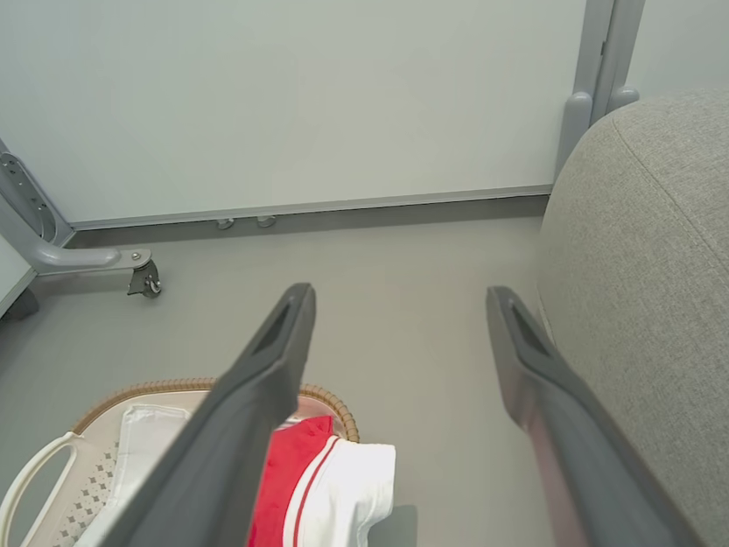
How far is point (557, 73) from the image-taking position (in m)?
0.601

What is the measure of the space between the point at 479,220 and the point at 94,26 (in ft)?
2.233

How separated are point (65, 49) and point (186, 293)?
0.417 meters

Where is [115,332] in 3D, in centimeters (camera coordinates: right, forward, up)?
(-41.9, 74.4, -9.9)

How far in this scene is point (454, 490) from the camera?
0.475 meters

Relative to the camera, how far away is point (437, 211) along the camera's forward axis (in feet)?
2.771

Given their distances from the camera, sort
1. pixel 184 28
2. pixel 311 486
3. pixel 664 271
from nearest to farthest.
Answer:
pixel 664 271 → pixel 311 486 → pixel 184 28

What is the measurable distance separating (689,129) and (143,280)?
77.9 cm

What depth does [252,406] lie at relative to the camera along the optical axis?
7.8 cm

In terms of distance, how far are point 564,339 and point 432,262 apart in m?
0.352

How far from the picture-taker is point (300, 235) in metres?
0.858

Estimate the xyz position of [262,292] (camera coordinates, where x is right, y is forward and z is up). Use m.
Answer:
(-0.175, 0.755, -0.033)

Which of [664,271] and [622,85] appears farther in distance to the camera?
[622,85]

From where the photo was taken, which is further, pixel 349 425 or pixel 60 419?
pixel 60 419

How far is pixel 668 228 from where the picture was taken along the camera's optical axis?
0.896ft

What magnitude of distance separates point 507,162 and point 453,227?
15.6 cm

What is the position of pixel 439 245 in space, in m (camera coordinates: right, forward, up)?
(0.136, 0.773, 0.050)

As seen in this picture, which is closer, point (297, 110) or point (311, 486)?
point (311, 486)

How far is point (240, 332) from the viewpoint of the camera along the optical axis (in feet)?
2.280

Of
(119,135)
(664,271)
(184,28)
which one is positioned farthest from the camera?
(119,135)

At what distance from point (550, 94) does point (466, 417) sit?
480 mm

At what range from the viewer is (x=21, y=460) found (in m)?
0.596

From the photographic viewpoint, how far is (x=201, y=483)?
0.064 meters
